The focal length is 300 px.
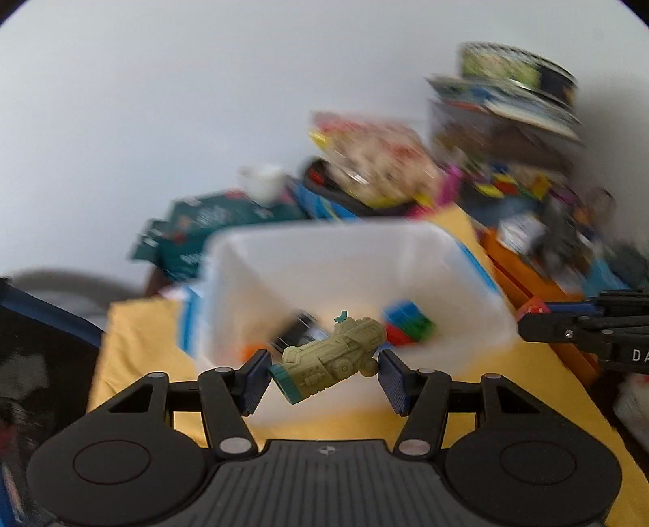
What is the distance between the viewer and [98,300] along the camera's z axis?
27.07 inches

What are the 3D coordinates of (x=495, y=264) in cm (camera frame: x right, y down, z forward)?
(31.3, -4.2, 49.0)

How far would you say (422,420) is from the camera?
0.070 m

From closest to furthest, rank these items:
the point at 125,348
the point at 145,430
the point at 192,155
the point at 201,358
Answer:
the point at 145,430 → the point at 201,358 → the point at 125,348 → the point at 192,155

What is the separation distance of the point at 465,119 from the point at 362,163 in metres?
0.232

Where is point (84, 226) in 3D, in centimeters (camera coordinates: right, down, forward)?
(-59.4, -15.3, 56.1)

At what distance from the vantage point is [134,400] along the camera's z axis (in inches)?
3.01

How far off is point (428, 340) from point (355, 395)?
0.482 feet

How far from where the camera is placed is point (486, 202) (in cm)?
53.5

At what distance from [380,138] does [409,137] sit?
7.3cm

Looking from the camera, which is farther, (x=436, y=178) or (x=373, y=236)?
(x=436, y=178)

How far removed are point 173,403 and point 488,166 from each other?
25.30 inches

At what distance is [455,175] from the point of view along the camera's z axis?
1.525 ft

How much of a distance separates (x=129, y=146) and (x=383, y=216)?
0.560m

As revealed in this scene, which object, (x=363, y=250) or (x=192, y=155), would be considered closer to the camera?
(x=363, y=250)

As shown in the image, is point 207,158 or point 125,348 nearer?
point 125,348

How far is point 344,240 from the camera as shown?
0.339 metres

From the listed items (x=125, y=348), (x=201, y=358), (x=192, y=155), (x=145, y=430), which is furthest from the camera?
(x=192, y=155)

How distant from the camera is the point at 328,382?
0.133 m

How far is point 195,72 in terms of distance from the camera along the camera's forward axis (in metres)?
0.453

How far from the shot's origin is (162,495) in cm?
4.0

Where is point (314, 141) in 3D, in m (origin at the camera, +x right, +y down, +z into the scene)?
(-0.022, -0.322, 0.611)

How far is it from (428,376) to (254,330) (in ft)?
1.041
